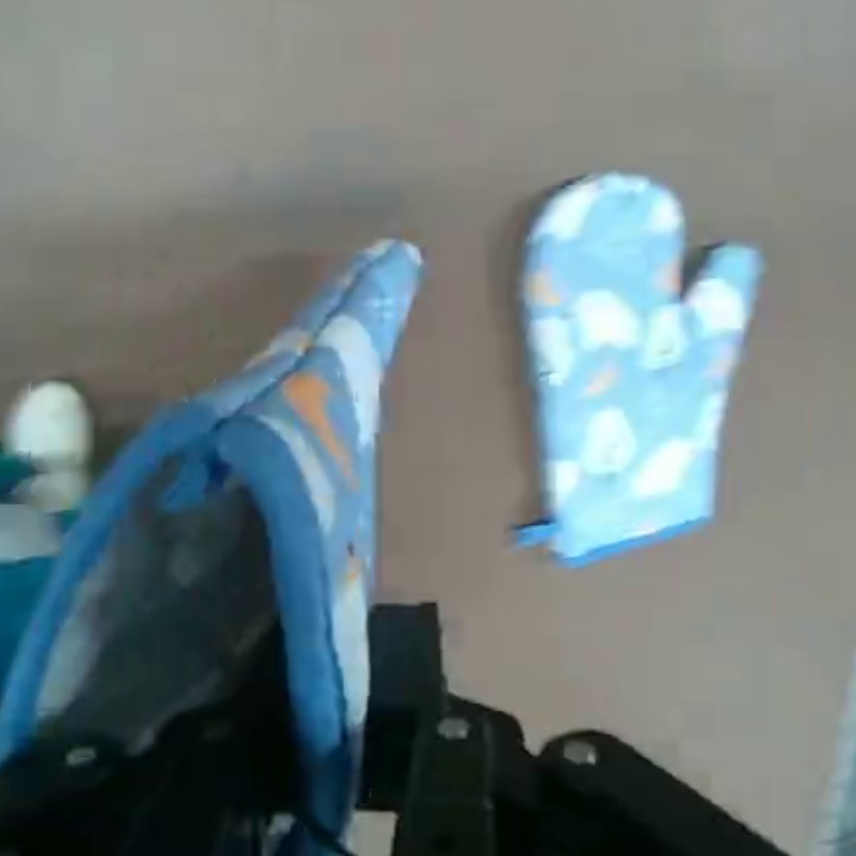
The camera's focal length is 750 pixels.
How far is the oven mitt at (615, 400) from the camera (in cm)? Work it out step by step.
True size ~ 25.7 cm
Edges: (583, 564), (658, 187)
Size in the image = sqrt((658 - 583)**2 + (564 - 187)**2) = 384 px
Depth = focal length * true size / size in the image = 750 * 25.7 / 384 = 50.2 cm
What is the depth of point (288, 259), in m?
0.41
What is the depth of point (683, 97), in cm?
45.8
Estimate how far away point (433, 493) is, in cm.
49.3
